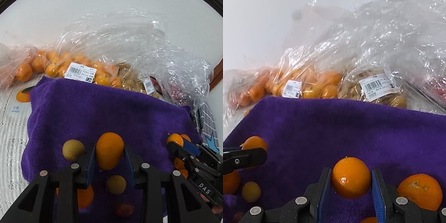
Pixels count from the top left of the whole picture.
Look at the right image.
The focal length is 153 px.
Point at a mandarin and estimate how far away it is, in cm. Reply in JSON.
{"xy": [351, 178], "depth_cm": 10.6}
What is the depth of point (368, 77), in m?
0.217
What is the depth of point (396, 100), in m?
0.206
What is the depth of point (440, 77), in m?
0.182
